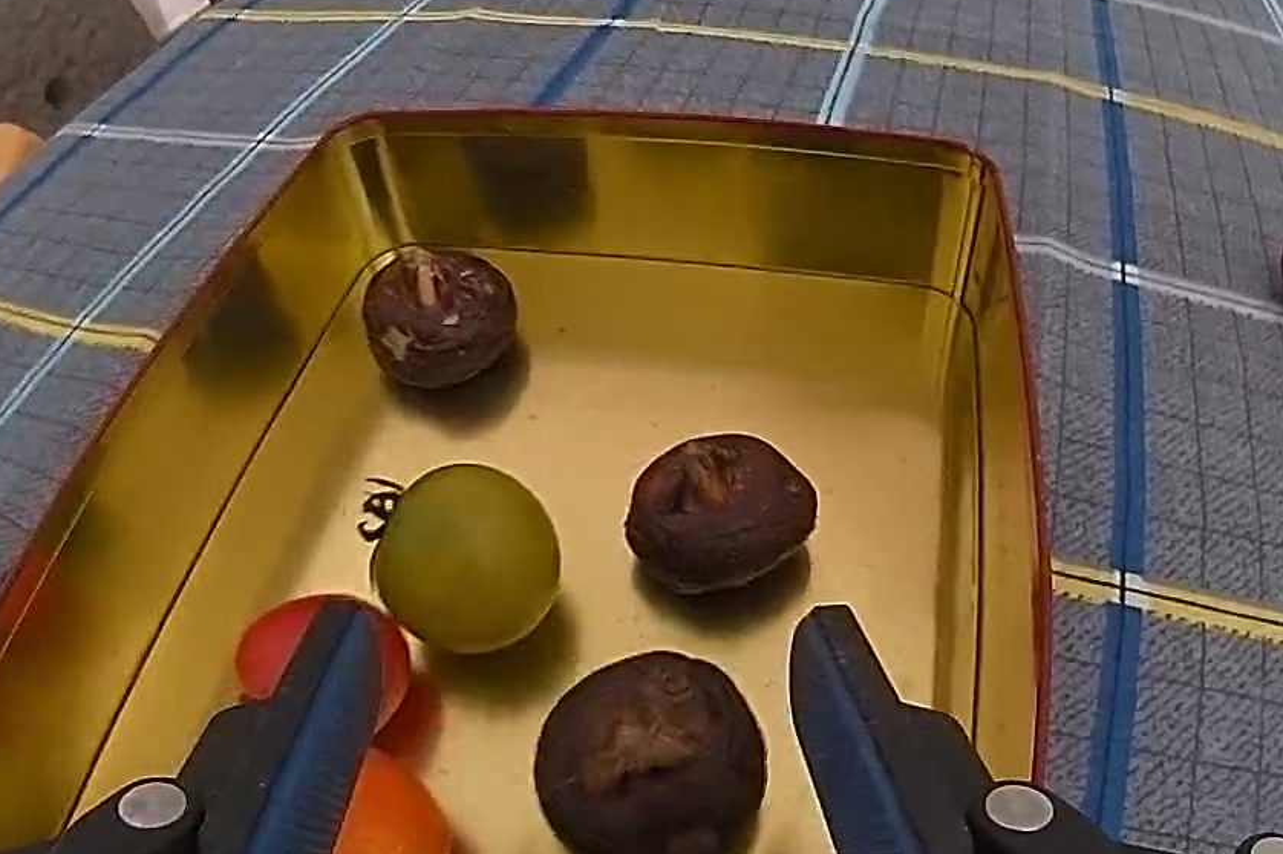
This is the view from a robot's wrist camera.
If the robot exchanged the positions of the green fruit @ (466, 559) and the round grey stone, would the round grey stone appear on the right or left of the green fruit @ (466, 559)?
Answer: right
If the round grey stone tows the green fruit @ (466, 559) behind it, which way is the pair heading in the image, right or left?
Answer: left
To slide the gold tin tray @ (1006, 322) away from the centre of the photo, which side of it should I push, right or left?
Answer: left
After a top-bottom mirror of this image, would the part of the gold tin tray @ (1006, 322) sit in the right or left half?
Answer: right
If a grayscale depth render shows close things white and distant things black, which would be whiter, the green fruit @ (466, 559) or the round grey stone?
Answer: the green fruit
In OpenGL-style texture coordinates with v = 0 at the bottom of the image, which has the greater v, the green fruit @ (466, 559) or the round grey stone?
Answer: the round grey stone
